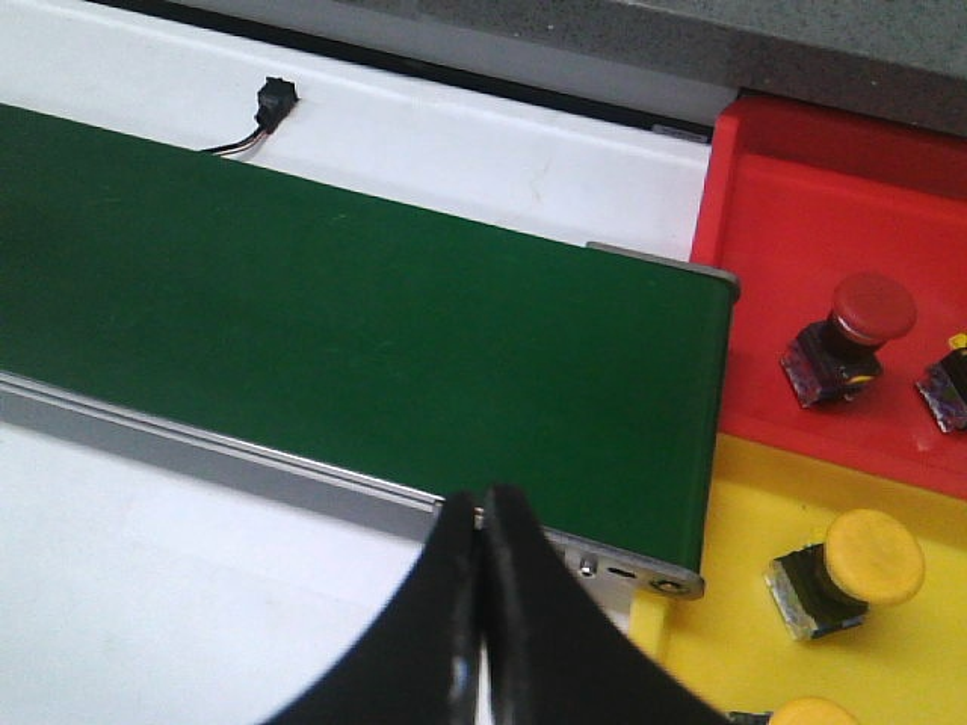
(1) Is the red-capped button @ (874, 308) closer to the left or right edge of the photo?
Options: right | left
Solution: right
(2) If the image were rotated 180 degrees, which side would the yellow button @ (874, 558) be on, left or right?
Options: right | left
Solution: left
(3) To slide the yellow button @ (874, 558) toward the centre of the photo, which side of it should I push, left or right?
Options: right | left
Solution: right
